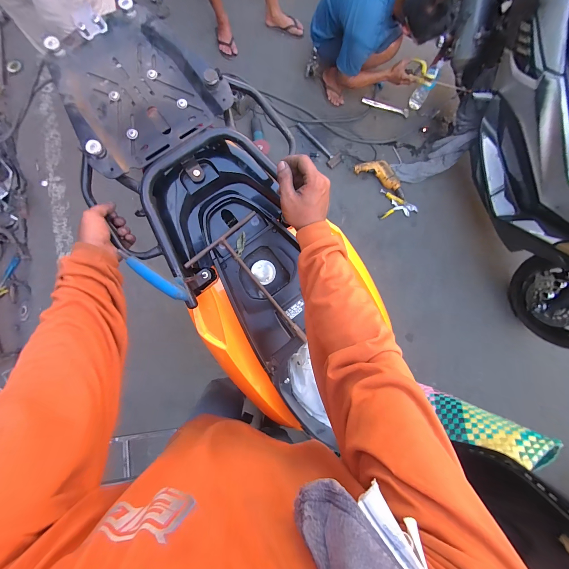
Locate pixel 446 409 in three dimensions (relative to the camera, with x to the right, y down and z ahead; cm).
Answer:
(49.9, 38.5, 79.2)

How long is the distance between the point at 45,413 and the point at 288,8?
76.37 inches

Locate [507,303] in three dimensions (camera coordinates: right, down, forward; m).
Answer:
(1.162, 0.097, 1.342)

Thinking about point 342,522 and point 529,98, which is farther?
point 529,98

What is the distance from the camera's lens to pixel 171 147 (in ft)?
1.464

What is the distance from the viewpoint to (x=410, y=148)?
1.442 metres

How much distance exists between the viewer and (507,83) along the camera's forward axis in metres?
1.003

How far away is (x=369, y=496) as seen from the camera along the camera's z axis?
0.166m

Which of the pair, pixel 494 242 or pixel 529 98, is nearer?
pixel 529 98

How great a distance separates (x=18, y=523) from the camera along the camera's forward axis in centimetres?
17.7

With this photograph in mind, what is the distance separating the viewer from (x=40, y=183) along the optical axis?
50.94 inches

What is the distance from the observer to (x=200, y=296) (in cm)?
53.4

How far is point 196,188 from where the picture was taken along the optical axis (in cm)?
49.8

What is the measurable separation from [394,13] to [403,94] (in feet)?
1.573

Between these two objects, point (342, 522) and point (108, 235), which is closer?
point (342, 522)

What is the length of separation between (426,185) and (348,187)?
0.414 meters

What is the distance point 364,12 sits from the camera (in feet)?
3.218

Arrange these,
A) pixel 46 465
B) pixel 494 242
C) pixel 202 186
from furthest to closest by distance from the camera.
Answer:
pixel 494 242 > pixel 202 186 > pixel 46 465

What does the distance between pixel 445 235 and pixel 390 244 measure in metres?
0.275

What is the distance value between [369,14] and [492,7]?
1.656 ft

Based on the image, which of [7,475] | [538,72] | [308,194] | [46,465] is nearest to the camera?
[7,475]

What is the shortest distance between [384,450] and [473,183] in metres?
1.421

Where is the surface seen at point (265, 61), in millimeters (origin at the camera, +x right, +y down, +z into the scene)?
(-114, -1311, 1512)
